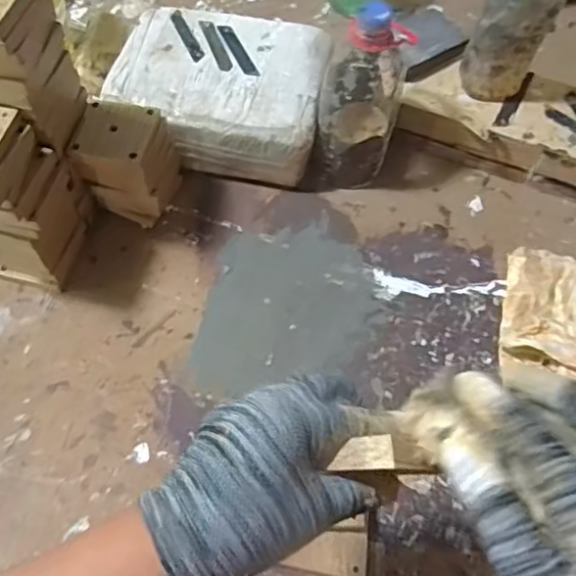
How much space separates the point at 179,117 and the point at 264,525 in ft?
1.60

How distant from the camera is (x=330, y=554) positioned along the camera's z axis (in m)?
0.52

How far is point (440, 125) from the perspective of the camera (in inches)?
27.46

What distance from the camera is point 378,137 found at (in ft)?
2.15

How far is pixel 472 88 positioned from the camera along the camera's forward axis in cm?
69.9

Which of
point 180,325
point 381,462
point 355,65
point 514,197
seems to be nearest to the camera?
point 381,462

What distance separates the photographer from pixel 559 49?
0.81 meters

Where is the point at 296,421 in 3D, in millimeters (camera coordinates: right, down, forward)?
(2, 66, 299)

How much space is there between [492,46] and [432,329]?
1.039 ft

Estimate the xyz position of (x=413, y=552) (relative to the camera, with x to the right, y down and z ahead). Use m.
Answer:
(0.105, 0.227, 0.549)

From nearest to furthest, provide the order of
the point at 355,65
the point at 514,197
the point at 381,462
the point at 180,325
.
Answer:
the point at 381,462, the point at 355,65, the point at 180,325, the point at 514,197

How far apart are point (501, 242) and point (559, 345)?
0.510 ft

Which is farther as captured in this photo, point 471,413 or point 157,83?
point 157,83

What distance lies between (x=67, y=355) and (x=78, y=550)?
1.115 feet

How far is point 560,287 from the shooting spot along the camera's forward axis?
2.209ft

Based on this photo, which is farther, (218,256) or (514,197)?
(514,197)

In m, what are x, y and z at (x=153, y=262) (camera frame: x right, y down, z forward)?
(-0.163, -0.032, 0.664)

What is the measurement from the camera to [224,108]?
64.6 centimetres

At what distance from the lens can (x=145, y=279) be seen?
653 mm

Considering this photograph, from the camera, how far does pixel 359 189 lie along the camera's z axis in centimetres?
73.5

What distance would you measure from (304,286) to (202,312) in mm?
122

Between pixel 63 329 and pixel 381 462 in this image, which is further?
pixel 63 329

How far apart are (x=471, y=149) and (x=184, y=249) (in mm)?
372
